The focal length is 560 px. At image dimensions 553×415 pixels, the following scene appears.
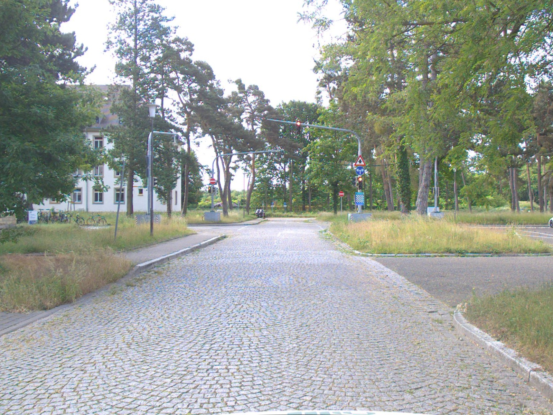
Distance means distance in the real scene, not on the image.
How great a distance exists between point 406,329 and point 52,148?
7.94 meters

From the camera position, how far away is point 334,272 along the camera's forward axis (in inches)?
526

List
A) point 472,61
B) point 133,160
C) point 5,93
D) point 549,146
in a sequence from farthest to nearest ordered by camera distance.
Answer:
point 549,146 > point 133,160 > point 5,93 > point 472,61

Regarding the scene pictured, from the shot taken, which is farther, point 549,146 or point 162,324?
point 549,146

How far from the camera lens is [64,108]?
12114mm

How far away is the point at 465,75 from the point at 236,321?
178 inches

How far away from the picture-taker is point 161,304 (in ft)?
30.4

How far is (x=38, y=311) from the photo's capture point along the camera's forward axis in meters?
9.19

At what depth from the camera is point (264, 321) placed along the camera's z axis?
771cm

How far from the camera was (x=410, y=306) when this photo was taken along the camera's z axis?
358 inches

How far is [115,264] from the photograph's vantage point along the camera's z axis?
42.0ft

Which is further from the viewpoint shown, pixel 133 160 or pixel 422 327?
pixel 133 160

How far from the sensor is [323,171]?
6582 cm

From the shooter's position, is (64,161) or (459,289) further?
(64,161)

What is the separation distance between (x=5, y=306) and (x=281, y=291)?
4585mm

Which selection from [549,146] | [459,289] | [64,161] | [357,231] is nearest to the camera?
[459,289]

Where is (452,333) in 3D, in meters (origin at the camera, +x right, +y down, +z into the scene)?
(2.28, 1.56, 7.14)

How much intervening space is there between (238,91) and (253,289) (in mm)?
71988

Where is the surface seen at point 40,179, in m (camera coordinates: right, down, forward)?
(-5.17, -0.59, 12.50)

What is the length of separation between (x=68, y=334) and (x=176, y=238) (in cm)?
1889

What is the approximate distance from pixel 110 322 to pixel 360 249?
1387 cm

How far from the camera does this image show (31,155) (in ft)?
37.6

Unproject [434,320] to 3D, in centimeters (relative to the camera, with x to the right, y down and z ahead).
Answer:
(228, 154, 795)
